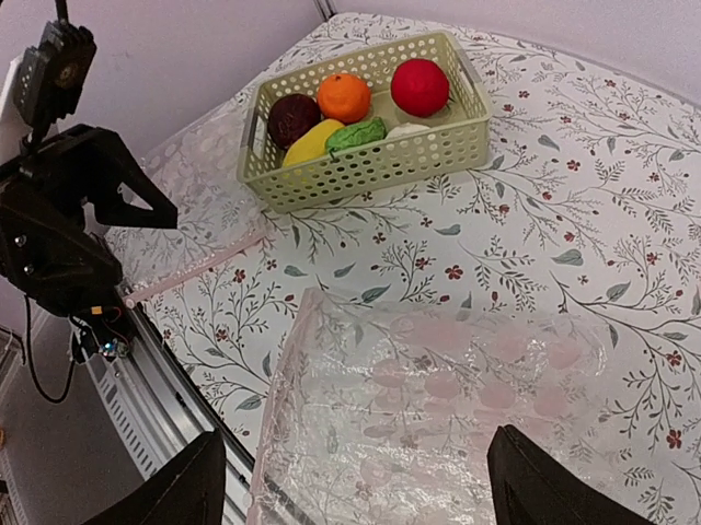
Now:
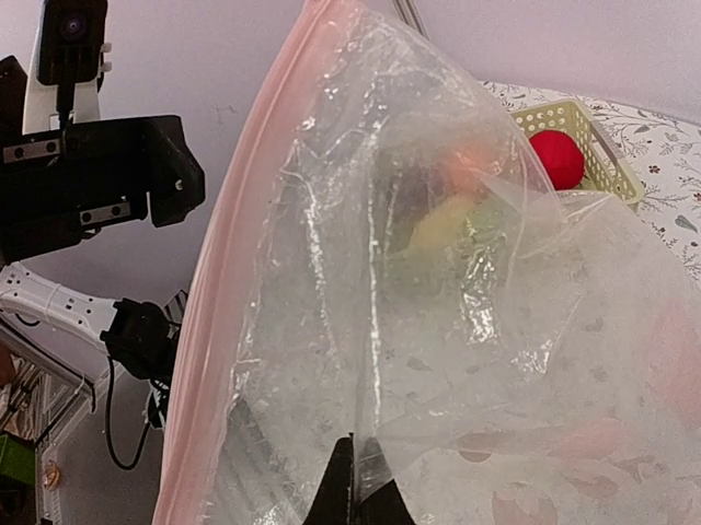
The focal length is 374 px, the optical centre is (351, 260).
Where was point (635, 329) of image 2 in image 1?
[491, 234]
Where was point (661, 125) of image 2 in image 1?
[538, 55]
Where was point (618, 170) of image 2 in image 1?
[475, 93]
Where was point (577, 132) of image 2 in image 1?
[448, 61]
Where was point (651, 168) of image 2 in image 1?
[520, 93]
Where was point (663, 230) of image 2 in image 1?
[524, 147]
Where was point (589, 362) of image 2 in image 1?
[446, 262]
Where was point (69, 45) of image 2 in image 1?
moved
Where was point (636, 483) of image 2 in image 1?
[494, 370]
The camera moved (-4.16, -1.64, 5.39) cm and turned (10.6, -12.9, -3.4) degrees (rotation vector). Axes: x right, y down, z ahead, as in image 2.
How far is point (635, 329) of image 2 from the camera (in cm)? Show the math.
In image 1: (491, 234)
Lens distortion: too large to triangulate
Depth ~ 27.9 cm
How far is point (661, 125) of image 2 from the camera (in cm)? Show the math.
In image 1: (538, 55)
Lens distortion: too large to triangulate
Depth ~ 39.6 cm
